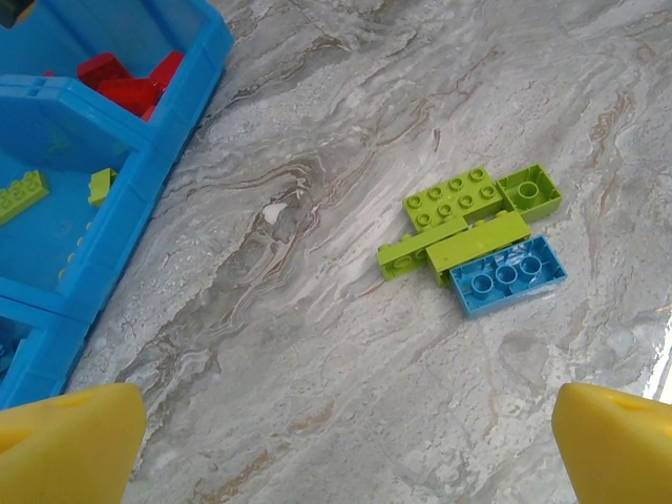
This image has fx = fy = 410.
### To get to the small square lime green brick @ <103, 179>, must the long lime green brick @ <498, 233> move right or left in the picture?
Left

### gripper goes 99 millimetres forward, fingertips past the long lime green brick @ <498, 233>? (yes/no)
No

